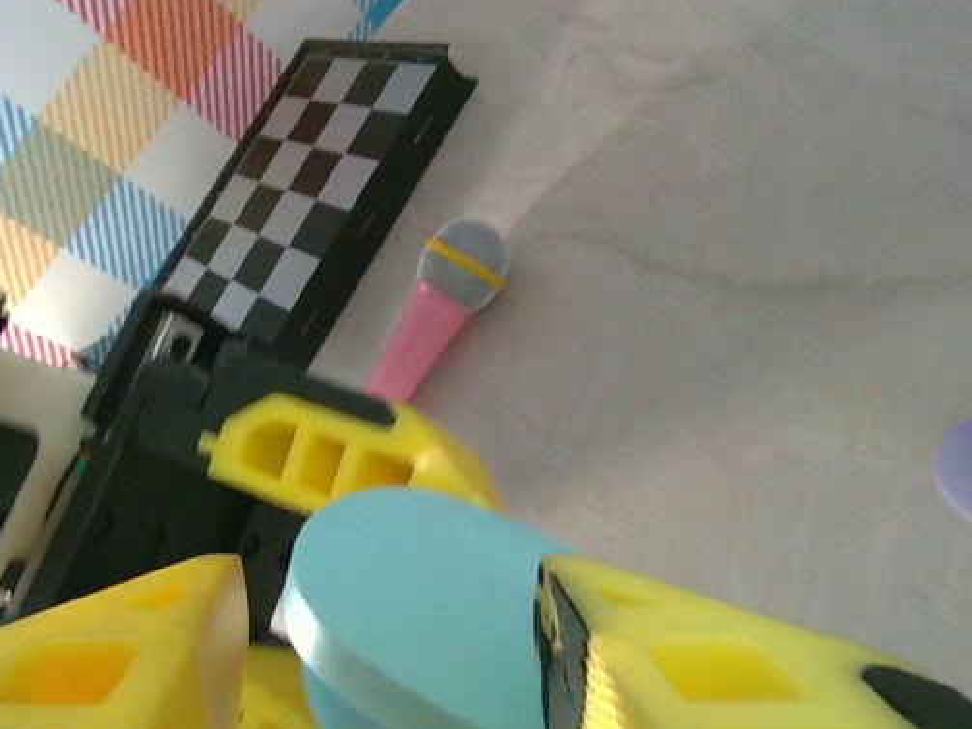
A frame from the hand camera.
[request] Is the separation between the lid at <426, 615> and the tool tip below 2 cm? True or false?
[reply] true
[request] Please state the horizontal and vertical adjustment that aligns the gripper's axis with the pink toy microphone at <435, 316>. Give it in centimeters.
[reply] 3.1 cm to the right / 12.7 cm down
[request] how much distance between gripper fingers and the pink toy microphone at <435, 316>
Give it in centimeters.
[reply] 35.1 cm
